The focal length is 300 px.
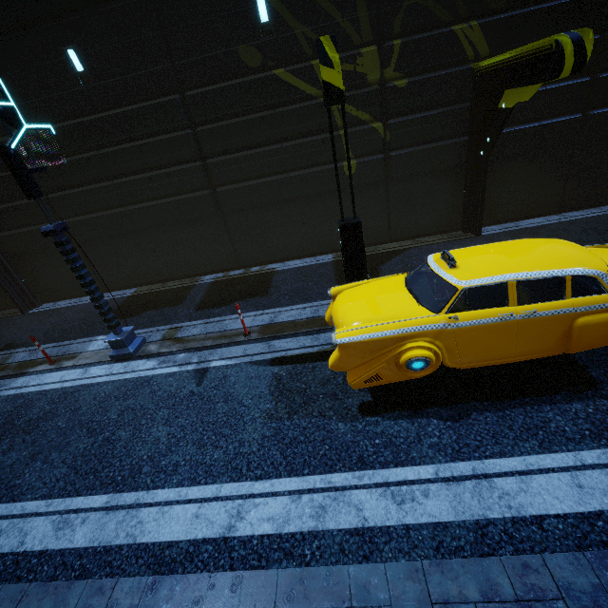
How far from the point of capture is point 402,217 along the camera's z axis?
1115cm

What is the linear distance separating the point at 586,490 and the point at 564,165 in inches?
427

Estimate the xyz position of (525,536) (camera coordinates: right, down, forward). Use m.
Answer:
(2.51, 2.63, 3.44)

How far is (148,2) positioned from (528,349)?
12303mm

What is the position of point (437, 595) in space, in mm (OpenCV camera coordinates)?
(1393, 3038, 3172)

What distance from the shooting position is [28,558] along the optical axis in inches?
168

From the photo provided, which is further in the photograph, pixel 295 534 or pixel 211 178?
pixel 211 178

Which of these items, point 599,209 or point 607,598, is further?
point 599,209

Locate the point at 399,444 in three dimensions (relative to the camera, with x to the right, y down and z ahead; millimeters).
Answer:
(1462, 2146, 4656)

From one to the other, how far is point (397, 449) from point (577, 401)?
2.89m

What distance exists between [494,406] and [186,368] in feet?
20.9

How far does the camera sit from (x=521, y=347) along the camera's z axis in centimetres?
445

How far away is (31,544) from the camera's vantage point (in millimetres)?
4422

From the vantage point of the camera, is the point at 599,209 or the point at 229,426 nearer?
the point at 229,426

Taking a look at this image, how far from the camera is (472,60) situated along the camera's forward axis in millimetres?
8820

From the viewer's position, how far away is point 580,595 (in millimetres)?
2980

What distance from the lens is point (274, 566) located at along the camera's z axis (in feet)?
12.0

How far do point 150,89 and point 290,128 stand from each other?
4405 mm

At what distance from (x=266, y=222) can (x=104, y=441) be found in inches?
326

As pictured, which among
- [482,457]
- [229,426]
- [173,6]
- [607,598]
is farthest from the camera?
[173,6]

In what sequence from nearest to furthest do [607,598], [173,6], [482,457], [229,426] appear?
[607,598] < [482,457] < [229,426] < [173,6]

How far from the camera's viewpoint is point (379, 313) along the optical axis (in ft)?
15.6

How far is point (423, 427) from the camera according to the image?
4809mm
